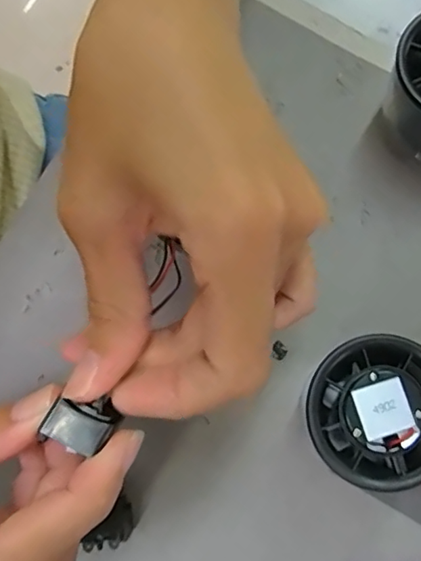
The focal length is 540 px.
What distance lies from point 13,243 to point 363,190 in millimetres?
179

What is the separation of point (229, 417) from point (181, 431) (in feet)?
0.08

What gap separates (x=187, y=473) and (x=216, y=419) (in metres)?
0.03

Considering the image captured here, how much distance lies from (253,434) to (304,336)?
52 mm

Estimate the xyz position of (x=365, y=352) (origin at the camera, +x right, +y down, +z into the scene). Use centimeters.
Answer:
(6.0, 2.8, 20.2)

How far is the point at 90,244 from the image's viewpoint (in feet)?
0.51

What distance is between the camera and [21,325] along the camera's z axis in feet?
0.88

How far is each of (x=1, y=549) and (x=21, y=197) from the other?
1.020 feet

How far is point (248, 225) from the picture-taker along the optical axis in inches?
5.02

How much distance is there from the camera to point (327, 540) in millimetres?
234

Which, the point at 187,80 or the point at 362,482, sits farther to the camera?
the point at 362,482

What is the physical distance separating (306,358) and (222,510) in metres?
0.08

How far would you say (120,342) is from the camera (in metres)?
0.16

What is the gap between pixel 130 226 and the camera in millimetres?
158

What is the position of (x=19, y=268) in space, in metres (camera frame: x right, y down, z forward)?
(-0.093, -0.005, 0.279)

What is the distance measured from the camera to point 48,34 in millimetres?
1350

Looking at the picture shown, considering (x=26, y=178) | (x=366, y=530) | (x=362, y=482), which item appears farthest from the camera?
(x=26, y=178)

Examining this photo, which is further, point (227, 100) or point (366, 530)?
point (366, 530)

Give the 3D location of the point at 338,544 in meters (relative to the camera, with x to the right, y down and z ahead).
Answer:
(0.058, 0.119, 0.233)

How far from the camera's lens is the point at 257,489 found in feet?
0.79

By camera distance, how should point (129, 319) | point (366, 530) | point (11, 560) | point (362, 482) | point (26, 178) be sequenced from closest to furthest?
1. point (11, 560)
2. point (129, 319)
3. point (362, 482)
4. point (366, 530)
5. point (26, 178)

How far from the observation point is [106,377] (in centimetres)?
15.7
